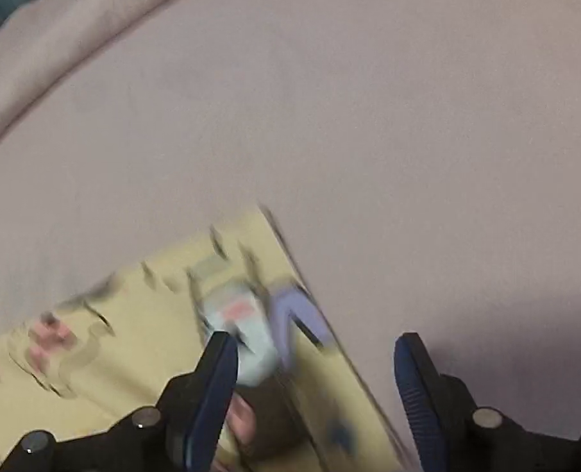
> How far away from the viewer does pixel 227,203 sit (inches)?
around 8.0 in
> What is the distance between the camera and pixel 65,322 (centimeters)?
around 21.2 cm
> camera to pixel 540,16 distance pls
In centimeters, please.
around 19.2 cm
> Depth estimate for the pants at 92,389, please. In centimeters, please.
around 17.7 cm
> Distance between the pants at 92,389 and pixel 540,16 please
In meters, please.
around 0.351 m
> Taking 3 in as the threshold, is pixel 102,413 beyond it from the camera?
yep
